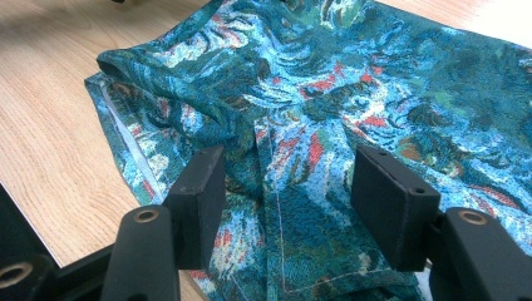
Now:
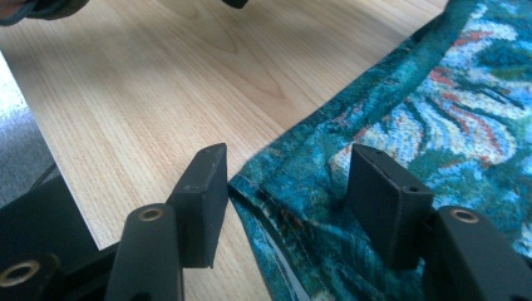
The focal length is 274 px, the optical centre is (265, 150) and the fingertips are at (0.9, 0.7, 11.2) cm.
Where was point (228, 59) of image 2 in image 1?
[83, 33]
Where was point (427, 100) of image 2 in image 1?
[211, 30]
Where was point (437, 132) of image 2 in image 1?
[213, 43]
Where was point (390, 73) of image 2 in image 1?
[190, 16]
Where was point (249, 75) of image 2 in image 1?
[96, 40]
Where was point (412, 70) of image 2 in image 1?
[201, 15]
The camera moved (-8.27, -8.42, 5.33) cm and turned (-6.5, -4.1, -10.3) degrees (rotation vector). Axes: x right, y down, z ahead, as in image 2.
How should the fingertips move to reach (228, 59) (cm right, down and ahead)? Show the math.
Same point in image 1: (83, 33)
Lens distortion: small
With the camera's turn undone = (83, 33) rotated by (6.5, 4.1, 10.3) degrees = (126, -30)
Disparity in x = 126 - 228 = -102 px
Pixels from centre = 126 - 265 = -139 px
Depth = (focal length × move right - pixels from centre × move ahead) / disparity = (274 × (-8.27) - (-139) × 5.33) / (-102) = (-2265.98 - (-740.87)) / (-102) = -1525.11 / (-102) = 15.0 cm
Right of the camera = (x - centre x) × depth / focal length = (228 - 265) × 15.0 / 274 = -2.0 cm
Down from the camera = (y - centre y) × depth / focal length = (59 - 150) × 15.0 / 274 = -5.0 cm
Offset = (right, down, depth) - fingertips = (-2.0, -5.0, 15.0) - (0.9, 0.7, 11.2) = (-2.9, -5.7, 3.8) cm
Would closing now pinch that exact spot? no
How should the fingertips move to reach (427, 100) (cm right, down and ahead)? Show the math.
Same point in image 1: (211, 30)
Lens distortion: small
With the camera's turn undone = (211, 30) rotated by (6.5, 4.1, 10.3) degrees = (255, -14)
Disparity in x = 255 - 427 = -172 px
Pixels from centre = 255 - 265 = -10 px
Depth = (focal length × move right - pixels from centre × move ahead) / disparity = (274 × (-8.27) - (-10) × 5.33) / (-172) = (-2265.98 - (-53.3)) / (-172) = -2212.68 / (-172) = 12.9 cm
Right of the camera = (x - centre x) × depth / focal length = (427 - 265) × 12.9 / 274 = 7.6 cm
Down from the camera = (y - centre y) × depth / focal length = (100 - 150) × 12.9 / 274 = -2.4 cm
Offset = (right, down, depth) - fingertips = (7.6, -2.4, 12.9) - (0.9, 0.7, 11.2) = (6.7, -3.1, 1.7) cm
Would closing now pinch that exact spot? no
